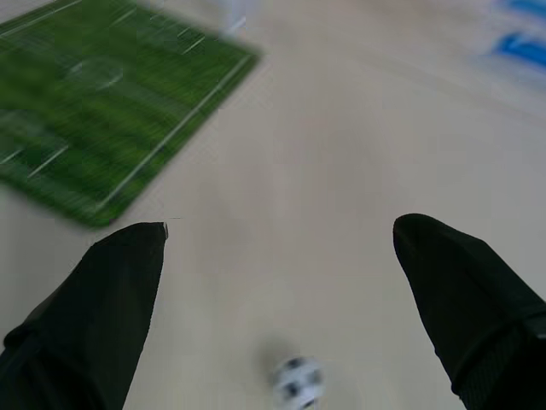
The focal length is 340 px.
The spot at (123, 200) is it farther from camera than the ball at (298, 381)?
yes

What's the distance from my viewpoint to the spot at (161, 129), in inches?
The depth is 10.8 inches.

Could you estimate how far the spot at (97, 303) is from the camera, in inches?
Approximately 2.4 inches.

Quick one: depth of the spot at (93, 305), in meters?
Close to 0.061 meters.

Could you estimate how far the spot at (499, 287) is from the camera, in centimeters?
About 6.3 centimeters.

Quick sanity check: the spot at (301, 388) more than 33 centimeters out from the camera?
no

